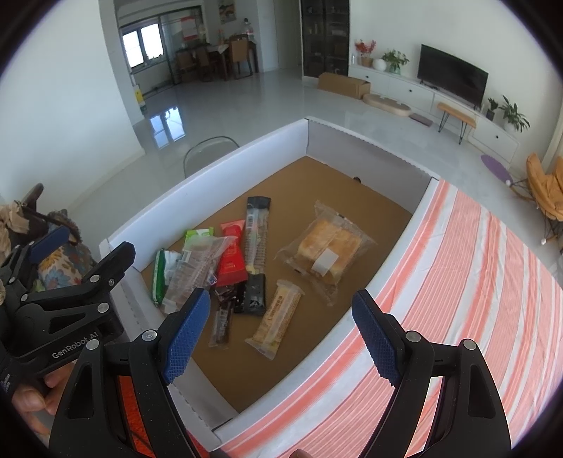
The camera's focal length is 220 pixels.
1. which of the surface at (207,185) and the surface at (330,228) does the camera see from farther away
It would be the surface at (207,185).
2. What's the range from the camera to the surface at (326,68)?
I'd say 235.6 cm.
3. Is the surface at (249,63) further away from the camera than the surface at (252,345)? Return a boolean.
True
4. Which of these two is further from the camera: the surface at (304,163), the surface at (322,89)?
The surface at (322,89) is deeper.
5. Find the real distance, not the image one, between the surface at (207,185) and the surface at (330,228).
That's roughly 20.9 cm.
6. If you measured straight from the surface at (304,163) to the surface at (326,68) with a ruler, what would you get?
Estimated: 293.2 cm.
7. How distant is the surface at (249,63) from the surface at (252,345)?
It comes to 425.0 cm.
